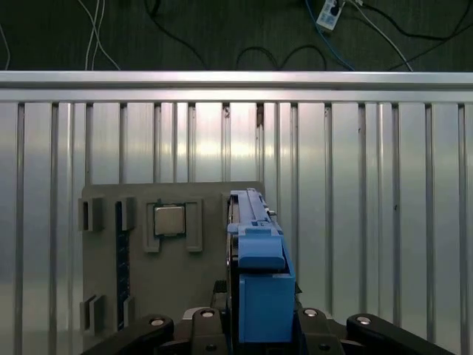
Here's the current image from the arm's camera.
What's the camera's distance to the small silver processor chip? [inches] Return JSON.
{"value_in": 12.6}
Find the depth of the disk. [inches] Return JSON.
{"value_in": 4.5}
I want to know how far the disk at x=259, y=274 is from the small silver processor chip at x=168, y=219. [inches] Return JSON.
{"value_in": 8.7}
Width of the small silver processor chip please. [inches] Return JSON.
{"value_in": 1.2}
